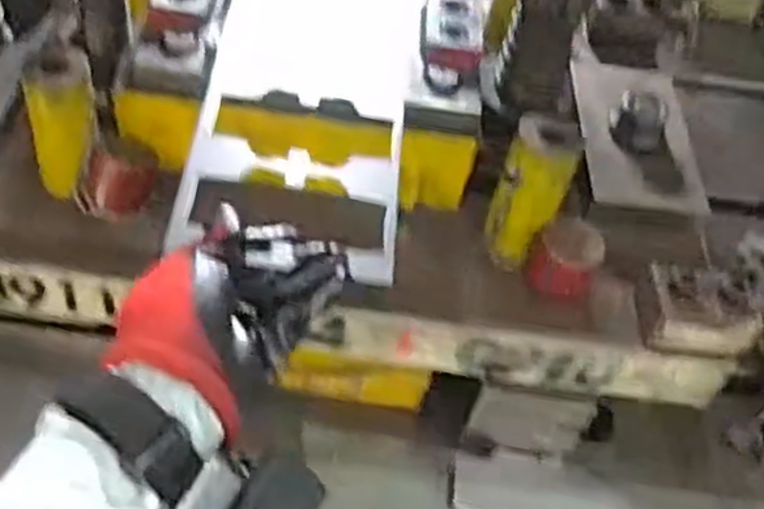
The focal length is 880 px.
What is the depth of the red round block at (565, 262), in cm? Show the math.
Opposite edges: (585, 220), (543, 294)
Real size ~ 5.3 cm
Size in pixels = sqrt((585 - 543)**2 + (294 - 220)**2) = 85 px
Distance from the camera = focal length * real size / size in pixels = 880 * 5.3 / 85 = 54.9 cm
